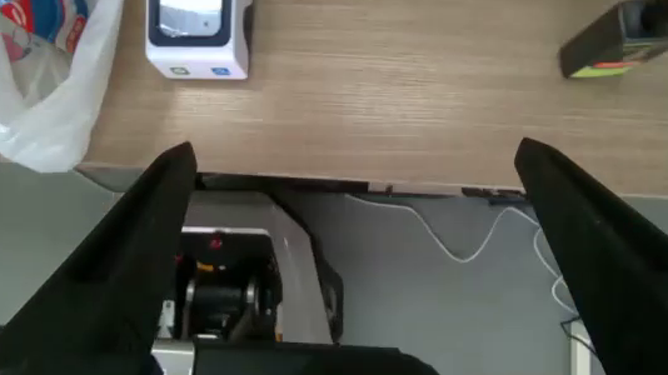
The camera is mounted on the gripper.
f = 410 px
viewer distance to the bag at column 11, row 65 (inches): 17.7
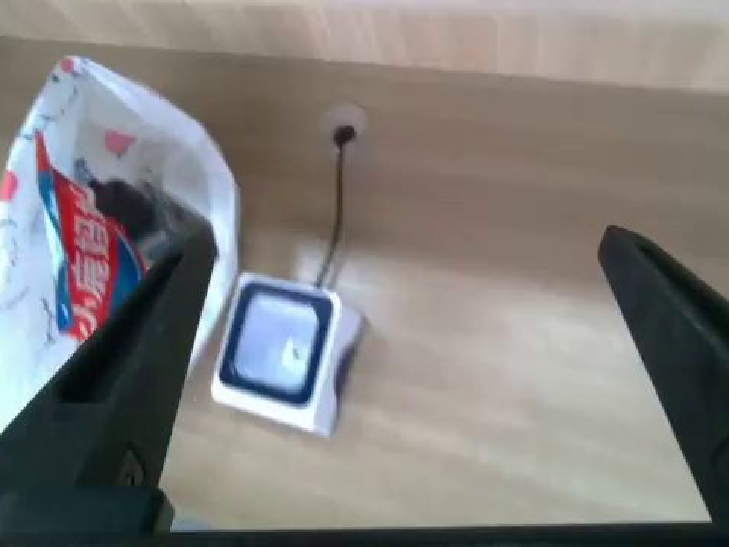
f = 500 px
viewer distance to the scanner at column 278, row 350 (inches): 15.6
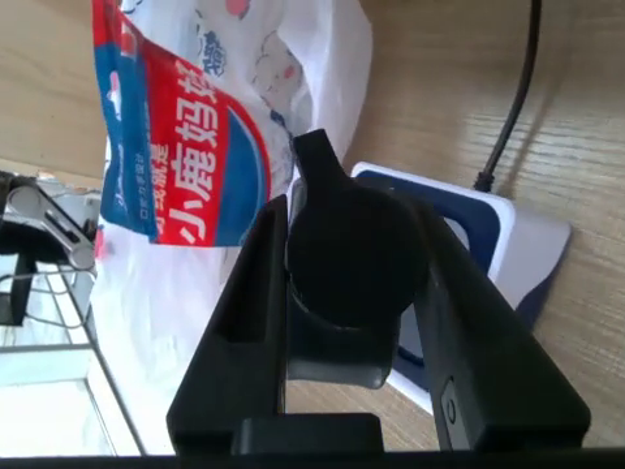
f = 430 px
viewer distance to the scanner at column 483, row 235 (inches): 6.9
